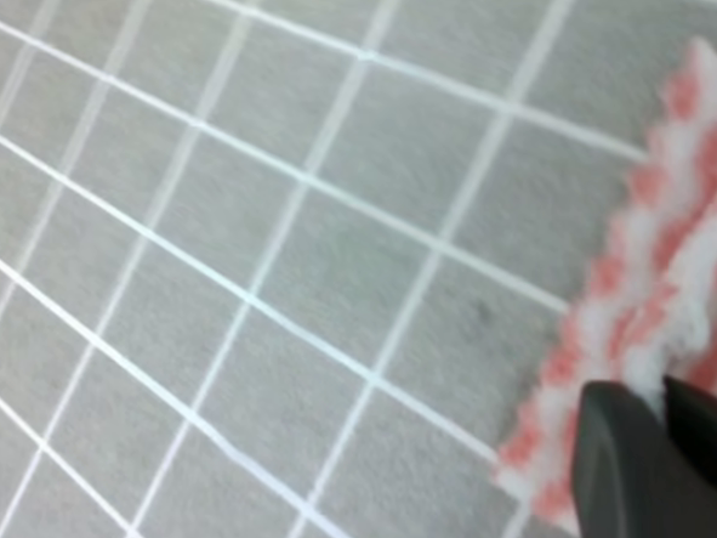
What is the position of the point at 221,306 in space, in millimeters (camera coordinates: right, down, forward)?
(-37, 10, 196)

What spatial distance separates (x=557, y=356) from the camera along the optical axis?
155mm

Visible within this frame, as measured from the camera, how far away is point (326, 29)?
0.20 metres

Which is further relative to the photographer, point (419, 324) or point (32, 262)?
point (32, 262)

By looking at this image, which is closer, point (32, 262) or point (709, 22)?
point (709, 22)

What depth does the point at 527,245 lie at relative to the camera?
16.5cm

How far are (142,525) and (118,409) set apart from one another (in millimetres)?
32

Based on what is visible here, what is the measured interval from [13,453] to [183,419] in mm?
62

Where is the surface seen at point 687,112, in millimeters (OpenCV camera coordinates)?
(68, -32, 156)

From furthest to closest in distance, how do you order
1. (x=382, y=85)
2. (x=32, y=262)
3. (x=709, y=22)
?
(x=32, y=262) > (x=382, y=85) > (x=709, y=22)

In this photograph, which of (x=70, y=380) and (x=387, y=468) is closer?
(x=387, y=468)

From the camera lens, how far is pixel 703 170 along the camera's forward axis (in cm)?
14.9

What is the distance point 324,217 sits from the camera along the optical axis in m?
0.19

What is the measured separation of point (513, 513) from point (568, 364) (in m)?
0.03

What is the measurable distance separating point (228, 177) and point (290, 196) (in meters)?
0.02

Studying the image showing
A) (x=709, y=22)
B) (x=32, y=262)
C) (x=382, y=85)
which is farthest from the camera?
(x=32, y=262)

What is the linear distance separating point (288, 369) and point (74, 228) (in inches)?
3.52

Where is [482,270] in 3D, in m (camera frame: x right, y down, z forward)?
(0.028, 0.000, 0.168)

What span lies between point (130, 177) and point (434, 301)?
10.5cm

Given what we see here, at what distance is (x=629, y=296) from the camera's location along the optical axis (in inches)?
5.88

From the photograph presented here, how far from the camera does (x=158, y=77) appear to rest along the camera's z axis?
22.5 cm

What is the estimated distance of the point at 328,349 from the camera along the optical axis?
0.18 m

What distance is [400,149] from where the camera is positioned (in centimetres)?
18.4
